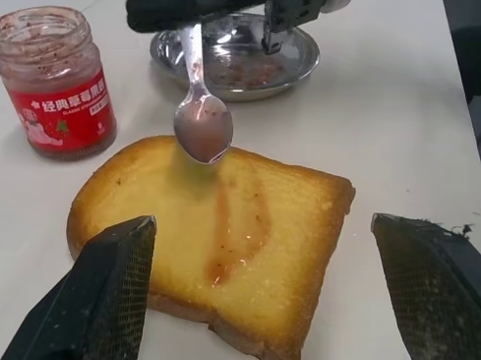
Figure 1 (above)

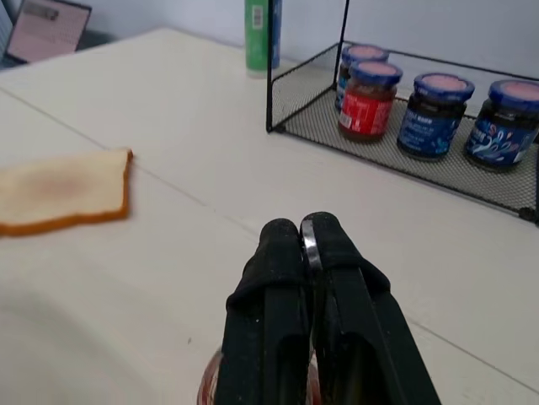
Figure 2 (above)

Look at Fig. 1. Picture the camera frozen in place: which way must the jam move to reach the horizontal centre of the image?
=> right
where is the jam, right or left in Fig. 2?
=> right
